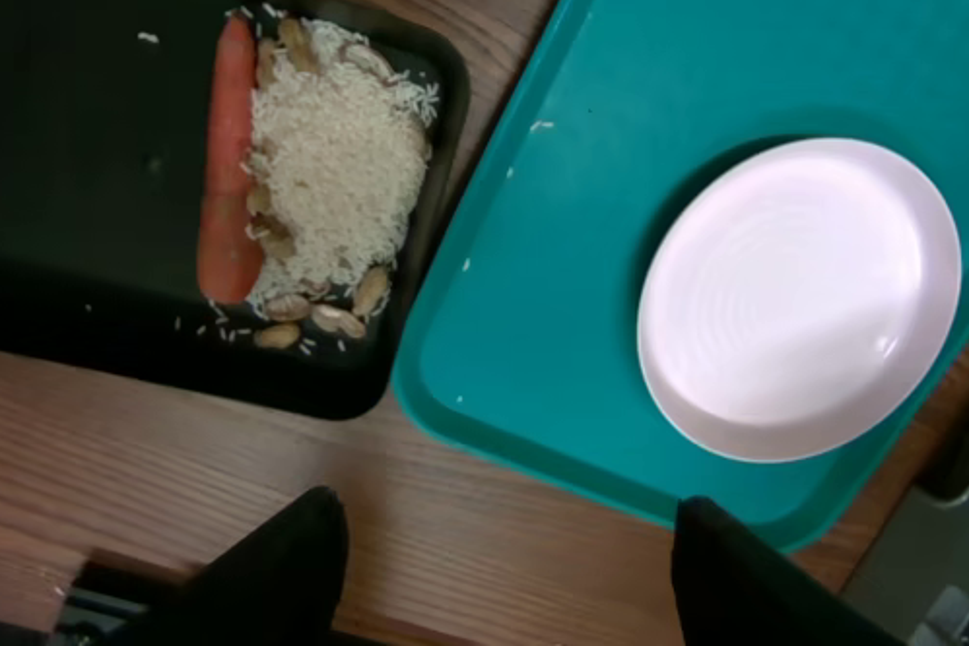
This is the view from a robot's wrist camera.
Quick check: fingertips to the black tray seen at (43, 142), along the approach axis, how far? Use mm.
About 217 millimetres.

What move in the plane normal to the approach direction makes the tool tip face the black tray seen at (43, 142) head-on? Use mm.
Left 214 millimetres; up 10 millimetres.

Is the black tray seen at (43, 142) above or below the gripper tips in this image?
Above.

